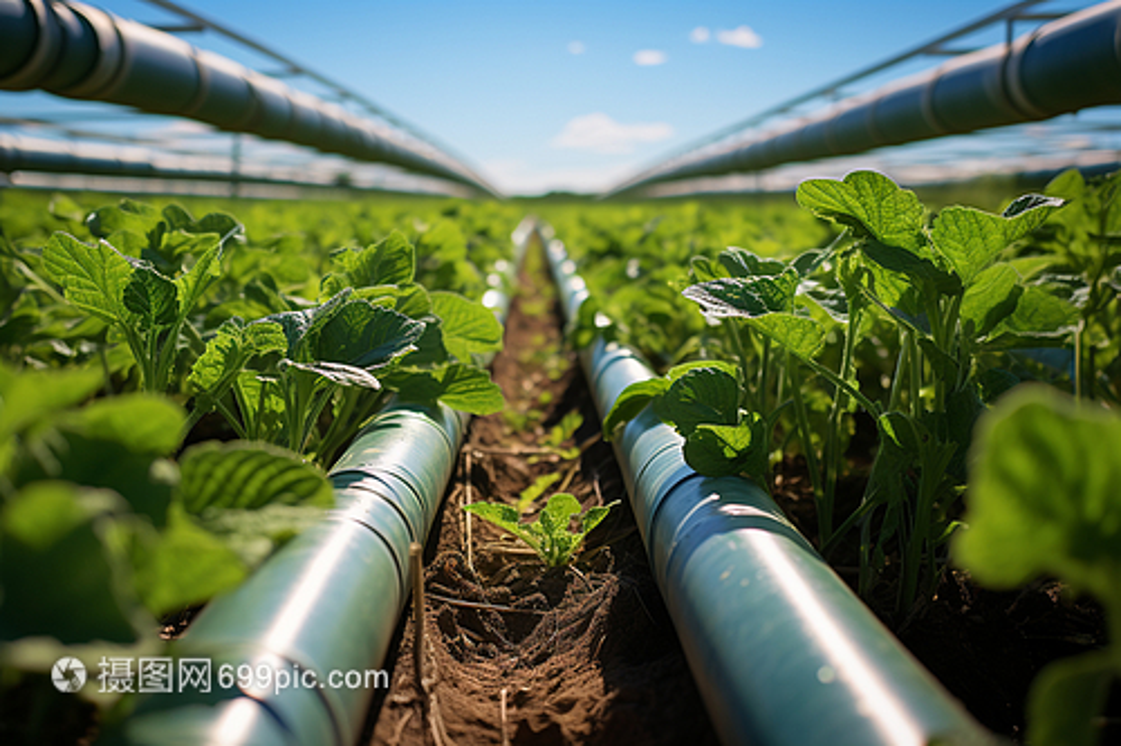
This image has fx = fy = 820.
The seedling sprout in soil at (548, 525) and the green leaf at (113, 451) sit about 384 mm from each other.
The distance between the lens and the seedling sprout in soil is 677 mm.
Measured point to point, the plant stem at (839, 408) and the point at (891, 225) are 168 mm apart.
